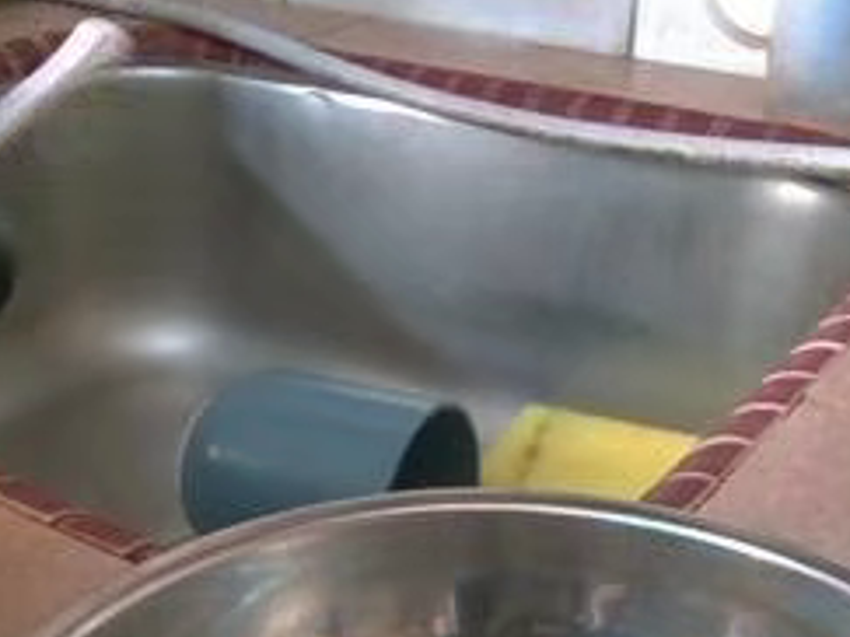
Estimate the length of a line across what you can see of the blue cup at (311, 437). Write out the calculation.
Actual span ≈ 10.3 cm
Endpoints: (181, 461), (464, 411)
Apparent span = √((464 - 181)² + (461 - 411)²) = 287 px
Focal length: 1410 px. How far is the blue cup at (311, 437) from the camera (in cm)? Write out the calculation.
Distance = focal length × actual span / apparent span = 1410 × 10.3 / 287 = 50.6 cm
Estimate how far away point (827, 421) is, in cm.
30.7
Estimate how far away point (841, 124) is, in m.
0.49
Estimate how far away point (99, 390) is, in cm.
65.7
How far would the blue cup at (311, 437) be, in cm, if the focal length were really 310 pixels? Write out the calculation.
Distance = focal length × actual span / apparent span = 310 × 10.3 / 287 = 11.1 cm
